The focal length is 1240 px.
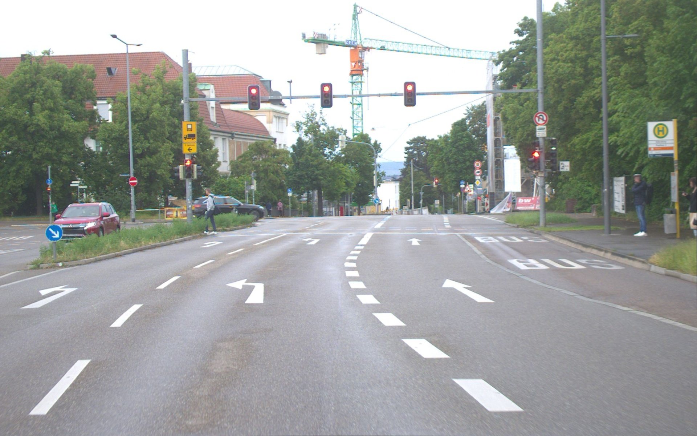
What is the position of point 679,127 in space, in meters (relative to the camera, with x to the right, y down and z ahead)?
(9.45, -2.41, 35.21)

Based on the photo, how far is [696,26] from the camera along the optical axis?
40.8m

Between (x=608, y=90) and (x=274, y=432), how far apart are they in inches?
1707

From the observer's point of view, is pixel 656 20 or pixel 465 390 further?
pixel 656 20

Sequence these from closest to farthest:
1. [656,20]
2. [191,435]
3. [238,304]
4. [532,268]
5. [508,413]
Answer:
[191,435] < [508,413] < [238,304] < [532,268] < [656,20]

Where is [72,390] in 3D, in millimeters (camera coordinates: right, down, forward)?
(-2140, 1371, 9715)

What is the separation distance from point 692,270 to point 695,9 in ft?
66.1

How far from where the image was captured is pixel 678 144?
116ft

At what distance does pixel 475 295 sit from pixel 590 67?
36683mm

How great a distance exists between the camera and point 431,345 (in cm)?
1256

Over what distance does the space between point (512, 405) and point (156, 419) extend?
8.25 ft

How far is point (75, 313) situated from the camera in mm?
16197

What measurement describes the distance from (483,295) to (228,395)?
984cm

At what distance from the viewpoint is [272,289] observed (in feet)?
65.8

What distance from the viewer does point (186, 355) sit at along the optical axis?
39.1ft

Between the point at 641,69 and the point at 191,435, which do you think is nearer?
the point at 191,435

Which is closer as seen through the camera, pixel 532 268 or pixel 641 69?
pixel 532 268

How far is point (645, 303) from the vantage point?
17.5 meters

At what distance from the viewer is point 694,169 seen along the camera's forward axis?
1609 inches

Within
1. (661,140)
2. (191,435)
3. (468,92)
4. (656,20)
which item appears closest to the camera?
(191,435)

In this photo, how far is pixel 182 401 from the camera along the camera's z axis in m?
9.24

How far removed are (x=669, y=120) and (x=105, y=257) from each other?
63.4 feet

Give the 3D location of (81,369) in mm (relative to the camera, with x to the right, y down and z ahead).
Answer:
(-2331, 1363, 10960)
